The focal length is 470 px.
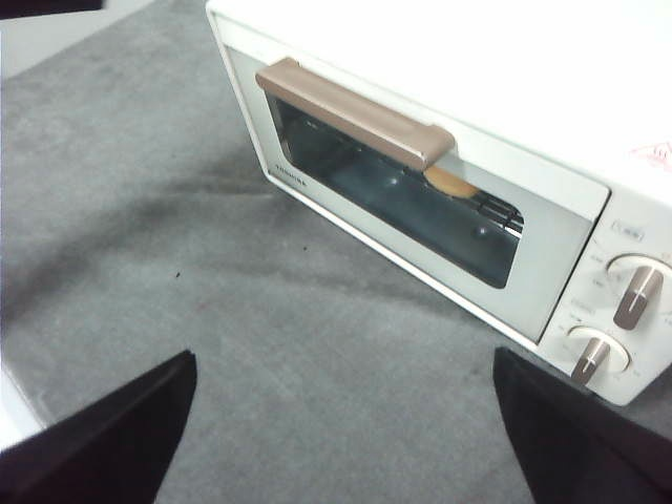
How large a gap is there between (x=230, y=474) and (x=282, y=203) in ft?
0.86

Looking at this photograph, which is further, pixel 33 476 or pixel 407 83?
pixel 407 83

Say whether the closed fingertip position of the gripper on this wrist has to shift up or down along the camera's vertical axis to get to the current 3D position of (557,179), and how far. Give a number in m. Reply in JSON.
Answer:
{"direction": "up", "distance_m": 0.063}

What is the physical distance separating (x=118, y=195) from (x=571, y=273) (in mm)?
476

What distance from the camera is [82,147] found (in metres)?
0.60

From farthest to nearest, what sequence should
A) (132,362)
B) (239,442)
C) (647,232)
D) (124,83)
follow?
(124,83)
(132,362)
(239,442)
(647,232)

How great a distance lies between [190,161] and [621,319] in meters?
0.47

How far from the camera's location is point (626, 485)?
7.3cm

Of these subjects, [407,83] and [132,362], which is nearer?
[407,83]

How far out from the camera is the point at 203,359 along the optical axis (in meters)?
0.40

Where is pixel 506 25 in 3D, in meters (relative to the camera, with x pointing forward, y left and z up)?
(0.276, -0.094, 0.130)

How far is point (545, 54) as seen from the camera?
256 millimetres

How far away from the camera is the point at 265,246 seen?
46.9 cm

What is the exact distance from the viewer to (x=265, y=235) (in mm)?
477

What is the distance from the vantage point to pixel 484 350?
0.38m

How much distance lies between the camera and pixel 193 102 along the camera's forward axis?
62.7 centimetres

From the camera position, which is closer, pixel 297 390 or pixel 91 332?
pixel 297 390

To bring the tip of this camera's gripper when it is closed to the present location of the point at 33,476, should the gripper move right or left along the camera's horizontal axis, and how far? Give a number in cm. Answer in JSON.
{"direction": "left", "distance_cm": 4.7}

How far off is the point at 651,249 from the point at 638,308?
0.091 ft

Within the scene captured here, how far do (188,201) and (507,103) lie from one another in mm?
379

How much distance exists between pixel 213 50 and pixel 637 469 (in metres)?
0.74

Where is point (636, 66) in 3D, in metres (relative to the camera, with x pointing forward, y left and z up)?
(0.241, -0.149, 0.094)

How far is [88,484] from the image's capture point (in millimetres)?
80

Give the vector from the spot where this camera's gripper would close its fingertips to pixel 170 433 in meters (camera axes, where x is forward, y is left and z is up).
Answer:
(-0.016, 0.040, -0.012)

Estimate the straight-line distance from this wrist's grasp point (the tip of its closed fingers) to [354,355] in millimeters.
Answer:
272

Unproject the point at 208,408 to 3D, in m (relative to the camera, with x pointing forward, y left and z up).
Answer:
(0.376, 0.108, -0.126)

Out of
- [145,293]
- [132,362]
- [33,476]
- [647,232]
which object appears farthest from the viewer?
[145,293]
